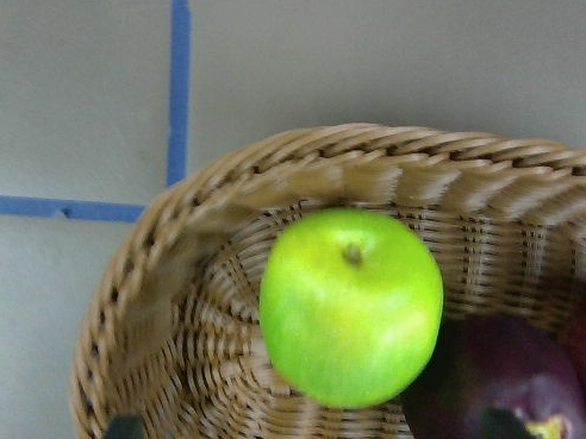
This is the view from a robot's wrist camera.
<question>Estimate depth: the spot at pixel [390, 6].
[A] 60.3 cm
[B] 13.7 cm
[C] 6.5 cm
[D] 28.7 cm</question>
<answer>D</answer>
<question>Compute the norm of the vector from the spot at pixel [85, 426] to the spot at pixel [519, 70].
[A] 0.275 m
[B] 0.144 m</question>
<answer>A</answer>
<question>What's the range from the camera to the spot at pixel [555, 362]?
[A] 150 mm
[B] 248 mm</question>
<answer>B</answer>
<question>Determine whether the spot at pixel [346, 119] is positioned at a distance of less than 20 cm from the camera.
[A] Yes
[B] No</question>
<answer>B</answer>
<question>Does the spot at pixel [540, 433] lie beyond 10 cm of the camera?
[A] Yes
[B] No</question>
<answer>A</answer>
